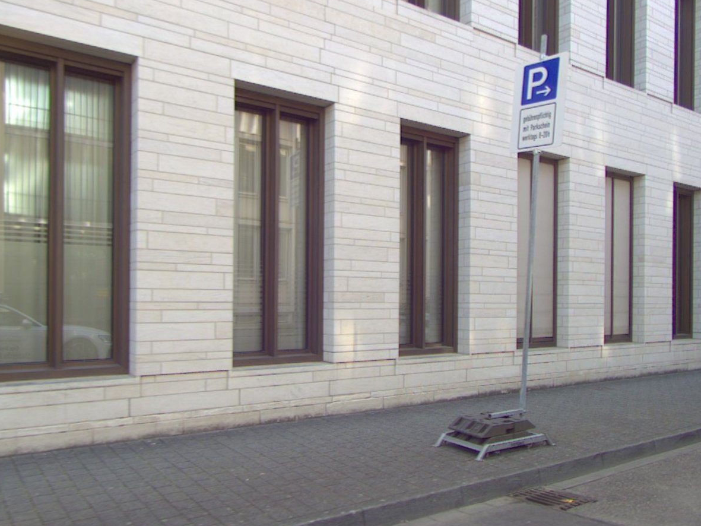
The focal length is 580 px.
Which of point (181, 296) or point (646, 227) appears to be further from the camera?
point (646, 227)

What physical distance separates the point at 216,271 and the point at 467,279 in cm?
395

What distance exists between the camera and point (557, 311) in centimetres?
1007

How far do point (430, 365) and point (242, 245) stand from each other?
3.00 metres

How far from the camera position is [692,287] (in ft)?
42.9

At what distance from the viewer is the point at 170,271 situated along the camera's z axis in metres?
5.77

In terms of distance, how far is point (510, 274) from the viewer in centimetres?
911

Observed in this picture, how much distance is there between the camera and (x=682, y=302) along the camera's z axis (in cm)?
1315

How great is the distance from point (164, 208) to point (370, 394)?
340 cm

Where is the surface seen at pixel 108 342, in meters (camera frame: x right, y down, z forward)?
(-2.47, 0.78, 5.72)

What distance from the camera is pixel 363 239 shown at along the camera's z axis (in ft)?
24.1

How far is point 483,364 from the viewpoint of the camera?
8743 mm

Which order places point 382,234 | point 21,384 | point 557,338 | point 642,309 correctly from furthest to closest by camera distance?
1. point 642,309
2. point 557,338
3. point 382,234
4. point 21,384

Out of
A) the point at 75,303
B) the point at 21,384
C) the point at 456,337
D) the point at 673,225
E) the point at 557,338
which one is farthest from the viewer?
the point at 673,225

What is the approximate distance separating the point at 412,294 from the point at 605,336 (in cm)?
479

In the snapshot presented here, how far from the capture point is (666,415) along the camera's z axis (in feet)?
24.5

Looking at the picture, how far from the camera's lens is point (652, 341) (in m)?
11.8

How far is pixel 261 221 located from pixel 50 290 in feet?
8.11

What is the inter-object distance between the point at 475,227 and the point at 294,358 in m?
3.44

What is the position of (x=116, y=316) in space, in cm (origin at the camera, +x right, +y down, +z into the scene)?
(-235, 52, 566)

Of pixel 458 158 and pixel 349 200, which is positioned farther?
pixel 458 158

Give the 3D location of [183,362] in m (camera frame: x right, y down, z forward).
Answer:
(-1.71, 0.98, 5.82)

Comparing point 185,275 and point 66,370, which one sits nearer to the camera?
point 66,370
